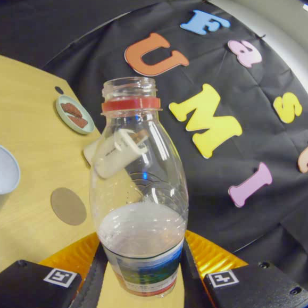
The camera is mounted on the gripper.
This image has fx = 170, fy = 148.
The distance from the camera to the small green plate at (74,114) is 63.3 centimeters.
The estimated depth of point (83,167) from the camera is 50.2 centimeters.
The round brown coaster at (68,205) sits 35.2 centimeters from the camera.
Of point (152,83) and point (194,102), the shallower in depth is point (152,83).
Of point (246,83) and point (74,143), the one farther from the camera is point (246,83).
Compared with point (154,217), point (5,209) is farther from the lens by 12.2 centimeters.
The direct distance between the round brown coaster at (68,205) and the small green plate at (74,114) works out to 44.2 centimeters.
